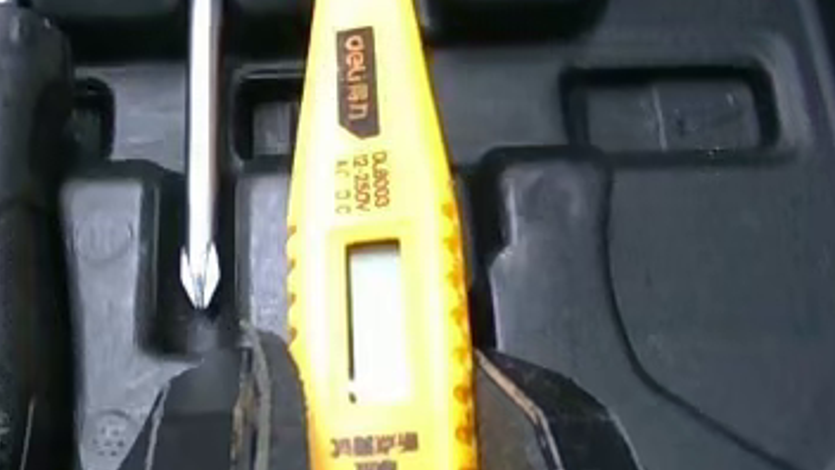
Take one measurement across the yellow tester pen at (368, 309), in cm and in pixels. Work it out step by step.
Actual size ≈ 1.8 cm
Endpoints: (289, 315), (467, 303)
Apparent size = √((467 - 289)² + (315 - 303)²) = 178 px
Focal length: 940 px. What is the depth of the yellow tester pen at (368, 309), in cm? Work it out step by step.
Depth = focal length × actual size / apparent size = 940 × 1.8 / 178 = 9.5 cm
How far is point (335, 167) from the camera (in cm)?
10.2
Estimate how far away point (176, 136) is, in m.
0.120
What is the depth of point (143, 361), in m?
0.102
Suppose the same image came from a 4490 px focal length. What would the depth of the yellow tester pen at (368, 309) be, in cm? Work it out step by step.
Depth = focal length × actual size / apparent size = 4490 × 1.8 / 178 = 45.4 cm
